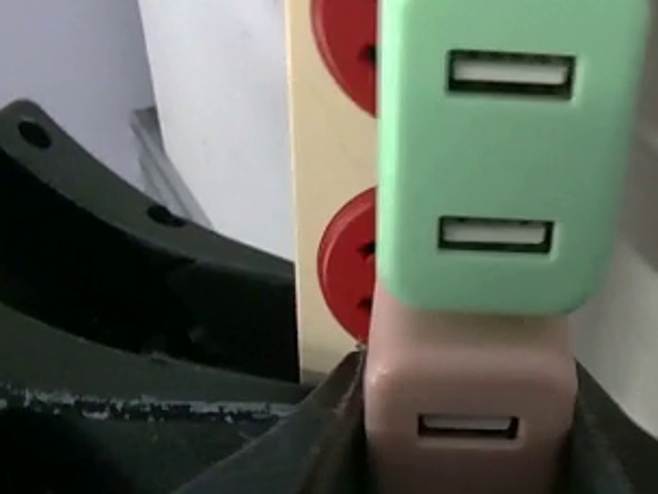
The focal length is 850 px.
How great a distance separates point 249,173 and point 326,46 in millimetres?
274

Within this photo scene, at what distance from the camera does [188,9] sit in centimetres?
41.0

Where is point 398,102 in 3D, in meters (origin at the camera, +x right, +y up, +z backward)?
(0.007, 0.015, -0.089)

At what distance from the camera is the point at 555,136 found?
87 millimetres

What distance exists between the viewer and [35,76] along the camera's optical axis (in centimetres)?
53.8

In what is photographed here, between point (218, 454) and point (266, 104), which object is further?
point (266, 104)

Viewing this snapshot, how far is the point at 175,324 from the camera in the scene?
0.20 meters

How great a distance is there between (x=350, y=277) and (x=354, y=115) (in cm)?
2.8

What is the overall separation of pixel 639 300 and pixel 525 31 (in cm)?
9.9

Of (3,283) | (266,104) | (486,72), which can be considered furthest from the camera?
(266,104)

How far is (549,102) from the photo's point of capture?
8.6cm

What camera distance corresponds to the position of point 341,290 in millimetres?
146

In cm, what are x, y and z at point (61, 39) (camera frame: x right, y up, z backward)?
(-15.4, 12.1, -53.1)

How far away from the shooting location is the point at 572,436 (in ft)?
0.33

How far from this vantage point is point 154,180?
0.57 m

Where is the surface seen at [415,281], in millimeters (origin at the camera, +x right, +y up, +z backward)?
(10, -4, -99)

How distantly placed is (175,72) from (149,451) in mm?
344

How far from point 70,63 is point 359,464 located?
1.618 feet

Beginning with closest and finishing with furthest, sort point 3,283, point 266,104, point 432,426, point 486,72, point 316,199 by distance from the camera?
point 486,72 → point 432,426 → point 316,199 → point 3,283 → point 266,104

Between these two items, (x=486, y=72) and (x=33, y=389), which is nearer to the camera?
(x=486, y=72)

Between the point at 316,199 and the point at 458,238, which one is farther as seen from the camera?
the point at 316,199

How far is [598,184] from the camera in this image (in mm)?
90

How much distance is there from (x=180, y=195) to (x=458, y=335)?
44.8 cm
